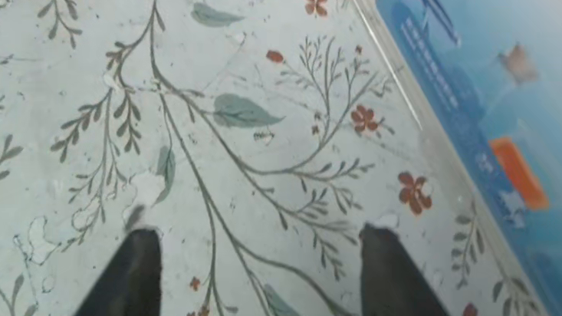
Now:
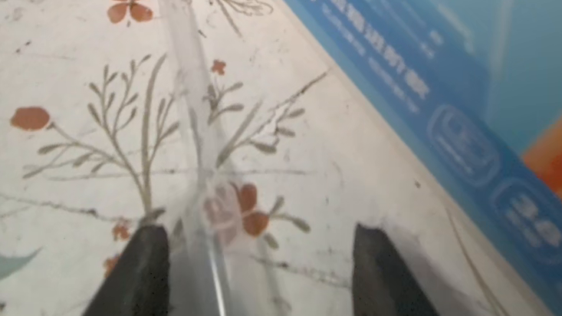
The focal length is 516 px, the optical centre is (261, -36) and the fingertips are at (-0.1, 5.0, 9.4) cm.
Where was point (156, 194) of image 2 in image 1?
[332, 104]
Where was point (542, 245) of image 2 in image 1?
[485, 171]
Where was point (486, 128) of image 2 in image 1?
[481, 119]
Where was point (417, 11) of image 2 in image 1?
[465, 82]
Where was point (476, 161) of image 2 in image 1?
[468, 136]
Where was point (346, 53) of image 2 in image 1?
[421, 73]
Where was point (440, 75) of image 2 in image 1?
[464, 104]
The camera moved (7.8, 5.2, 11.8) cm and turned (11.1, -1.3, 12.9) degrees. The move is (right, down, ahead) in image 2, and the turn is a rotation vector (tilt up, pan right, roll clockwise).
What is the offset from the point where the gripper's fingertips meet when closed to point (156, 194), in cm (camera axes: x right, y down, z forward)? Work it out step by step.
Same point in image 1: (332, 104)
Lens distortion: small
Without the rotation = (332, 104) rotated by (-11.1, 1.3, -12.9) degrees = (393, 196)
Parallax in x = 393 − 156 = 237 px
Pixels from centre = 393 − 261 = 132 px
Depth = (focal length × move right − pixels from centre × move ahead) ÷ parallax = (516 × 7.8 − 132 × 11.8) ÷ 237 = (4024.8 − 1557.6) ÷ 237 = 2467.2 ÷ 237 = 10.4 cm
Right of the camera ≈ -2.1 cm
Down from the camera ≈ 4.4 cm
From the fingertips = (right, down, depth) − fingertips = (-2.1, 4.4, 10.4) − (-0.1, 5.0, 9.4) = (-2.0, -0.6, 1.0) cm
Is that point where the fingertips would close? maybe
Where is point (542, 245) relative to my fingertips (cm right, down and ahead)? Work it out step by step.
Same point in image 1: (485, 171)
Lens distortion: small, but non-square pixels can throw off triangulation
Estimated depth ≈ 7.8 cm
Right of the camera ≈ 4.3 cm
Down from the camera ≈ 4.0 cm
From the fingertips = (right, down, depth) − fingertips = (4.3, 4.0, 7.8) − (-0.1, 5.0, 9.4) = (4.4, -1.0, -1.6) cm
Is that point where the fingertips would close? maybe
